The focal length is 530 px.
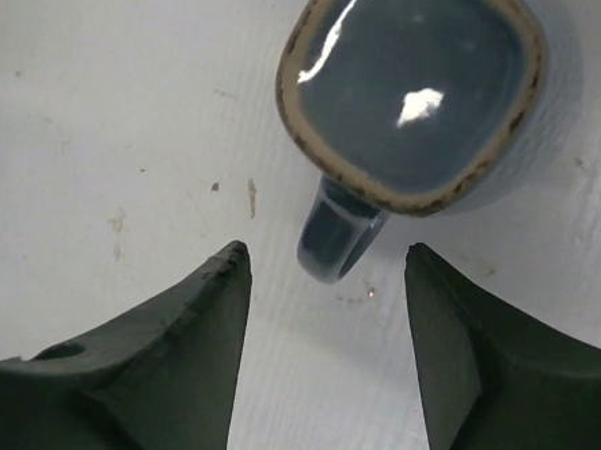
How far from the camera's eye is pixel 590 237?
15.7 cm

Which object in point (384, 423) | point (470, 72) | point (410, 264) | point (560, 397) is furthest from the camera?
point (384, 423)

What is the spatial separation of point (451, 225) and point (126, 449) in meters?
0.133

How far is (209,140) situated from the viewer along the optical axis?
0.205 m

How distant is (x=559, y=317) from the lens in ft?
0.546

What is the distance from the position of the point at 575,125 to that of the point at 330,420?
0.140 metres

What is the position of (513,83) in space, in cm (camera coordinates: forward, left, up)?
(8.0, -3.4, 2.2)

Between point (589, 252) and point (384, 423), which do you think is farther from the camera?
point (384, 423)

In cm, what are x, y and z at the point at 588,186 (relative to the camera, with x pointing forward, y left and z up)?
(15.5, -8.8, 1.2)

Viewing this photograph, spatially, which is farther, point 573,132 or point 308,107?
point 573,132

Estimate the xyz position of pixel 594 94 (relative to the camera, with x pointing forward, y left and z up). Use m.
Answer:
(0.148, -0.087, 0.039)

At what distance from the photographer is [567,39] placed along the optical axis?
0.485 ft

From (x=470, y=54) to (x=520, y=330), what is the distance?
0.045m

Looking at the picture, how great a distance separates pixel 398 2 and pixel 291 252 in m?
0.127

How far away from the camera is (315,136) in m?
0.096

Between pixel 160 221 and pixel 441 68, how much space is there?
162mm

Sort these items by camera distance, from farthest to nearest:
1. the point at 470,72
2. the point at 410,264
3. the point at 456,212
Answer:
the point at 456,212 → the point at 410,264 → the point at 470,72

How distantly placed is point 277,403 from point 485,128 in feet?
0.543

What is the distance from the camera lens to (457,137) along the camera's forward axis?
0.085m

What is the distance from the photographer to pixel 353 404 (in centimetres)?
20.4

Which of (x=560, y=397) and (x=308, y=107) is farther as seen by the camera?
(x=308, y=107)

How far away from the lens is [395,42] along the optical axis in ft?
0.283

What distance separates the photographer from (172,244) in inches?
8.77
